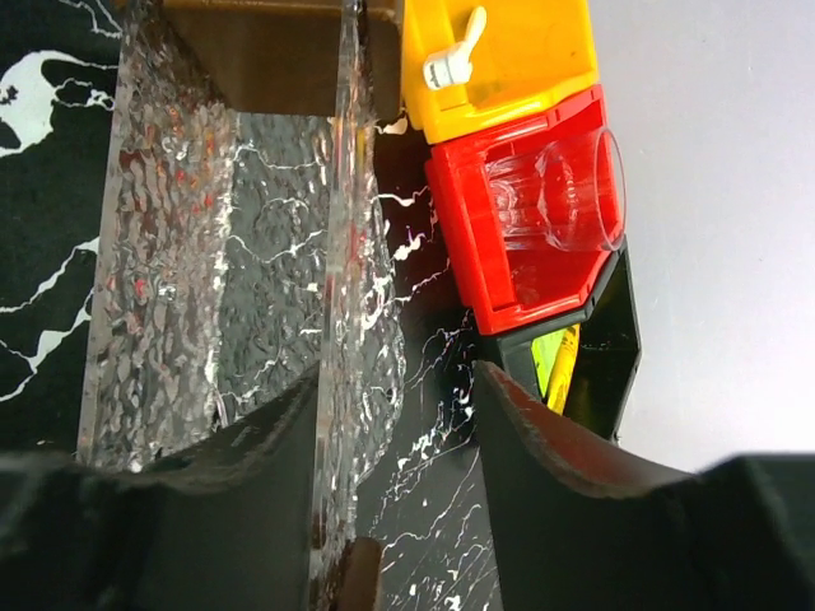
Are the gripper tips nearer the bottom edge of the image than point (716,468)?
No.
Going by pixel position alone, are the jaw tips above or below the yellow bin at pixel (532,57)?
The jaw tips appear below the yellow bin at pixel (532,57) in the camera image.
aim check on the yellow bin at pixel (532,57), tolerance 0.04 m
no
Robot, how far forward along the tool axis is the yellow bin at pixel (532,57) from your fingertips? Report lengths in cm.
31.9 cm or so.
